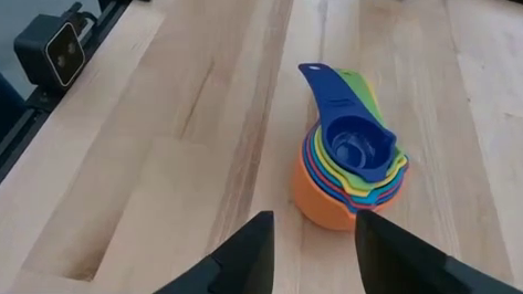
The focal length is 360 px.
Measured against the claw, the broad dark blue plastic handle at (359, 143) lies right.
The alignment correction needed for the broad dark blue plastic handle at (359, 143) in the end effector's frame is 0.052 m to the right and 0.027 m down.
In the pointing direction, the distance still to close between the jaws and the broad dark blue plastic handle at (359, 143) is 0.172 m.
